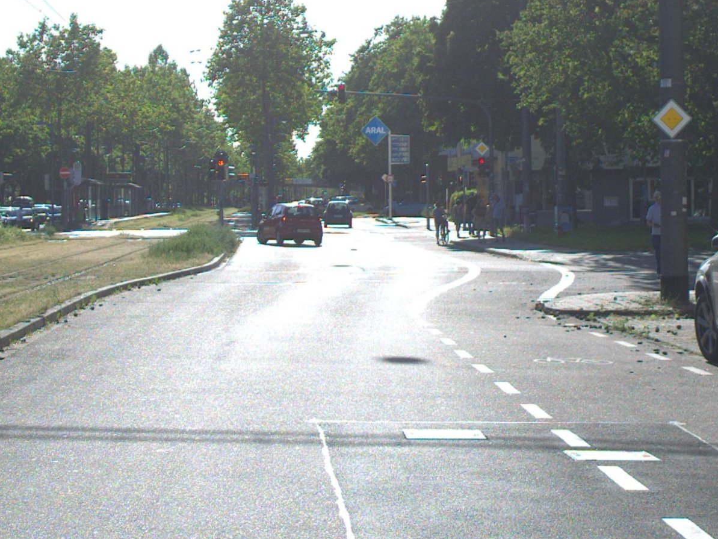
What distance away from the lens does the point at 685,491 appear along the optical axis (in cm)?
1101

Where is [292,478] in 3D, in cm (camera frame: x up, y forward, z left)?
(-113, 1125, 36)

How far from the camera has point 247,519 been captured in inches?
383

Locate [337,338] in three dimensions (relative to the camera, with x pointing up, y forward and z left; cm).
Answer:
(-78, 2356, 24)

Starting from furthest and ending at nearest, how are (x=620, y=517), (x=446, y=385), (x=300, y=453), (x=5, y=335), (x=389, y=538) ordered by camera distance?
(x=5, y=335) > (x=446, y=385) > (x=300, y=453) > (x=620, y=517) > (x=389, y=538)

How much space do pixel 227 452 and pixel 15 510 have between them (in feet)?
8.13

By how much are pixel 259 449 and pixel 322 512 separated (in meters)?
2.68

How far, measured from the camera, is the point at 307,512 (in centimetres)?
995

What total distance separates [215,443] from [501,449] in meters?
1.80

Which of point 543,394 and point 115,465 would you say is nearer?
point 115,465

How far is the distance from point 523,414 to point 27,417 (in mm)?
3604

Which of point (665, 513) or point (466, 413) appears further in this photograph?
point (466, 413)

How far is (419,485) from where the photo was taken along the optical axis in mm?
11045

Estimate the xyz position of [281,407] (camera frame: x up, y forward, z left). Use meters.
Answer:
(-1.02, 15.36, 0.57)

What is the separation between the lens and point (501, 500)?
10428 millimetres

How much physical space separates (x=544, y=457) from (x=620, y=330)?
46.8 ft

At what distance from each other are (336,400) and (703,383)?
150 inches

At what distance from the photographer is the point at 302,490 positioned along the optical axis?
10923 millimetres

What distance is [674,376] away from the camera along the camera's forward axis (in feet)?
61.4

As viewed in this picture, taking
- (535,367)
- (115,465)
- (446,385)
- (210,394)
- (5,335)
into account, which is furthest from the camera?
(5,335)

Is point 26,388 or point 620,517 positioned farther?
point 26,388

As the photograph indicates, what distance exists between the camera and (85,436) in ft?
43.6

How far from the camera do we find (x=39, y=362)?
1951cm
